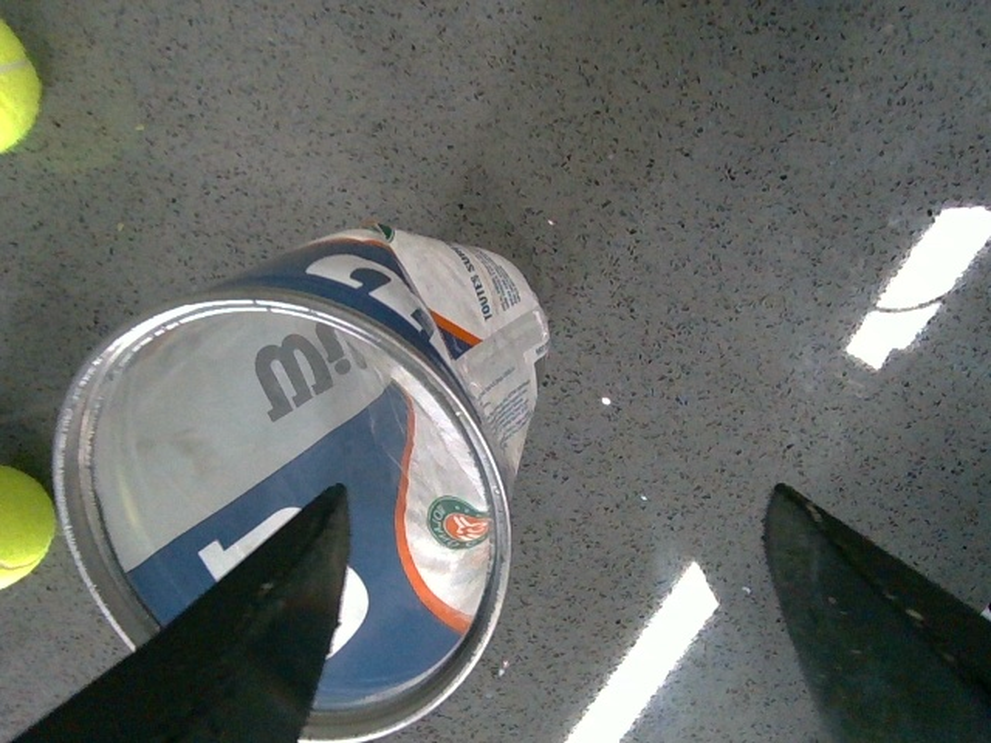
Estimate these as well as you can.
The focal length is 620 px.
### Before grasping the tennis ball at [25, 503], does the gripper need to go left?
Yep

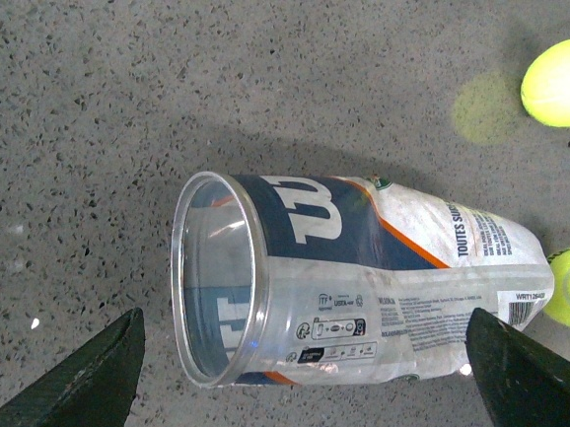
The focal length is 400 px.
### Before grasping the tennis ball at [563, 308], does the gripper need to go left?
Nope

